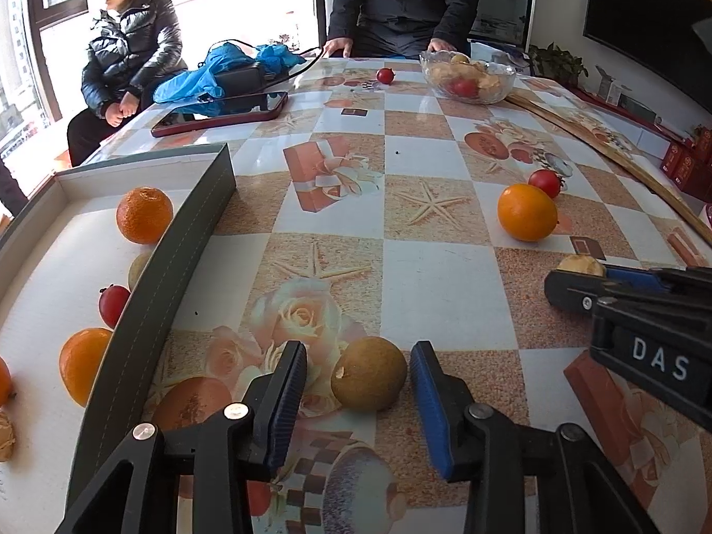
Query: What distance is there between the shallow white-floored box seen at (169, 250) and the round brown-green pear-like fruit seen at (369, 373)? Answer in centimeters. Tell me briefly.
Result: Around 10.5 centimeters.
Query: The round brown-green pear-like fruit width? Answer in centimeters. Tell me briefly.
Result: It's about 2.5 centimeters across.
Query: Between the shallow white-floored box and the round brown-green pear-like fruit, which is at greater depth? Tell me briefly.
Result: The shallow white-floored box is the more distant one.
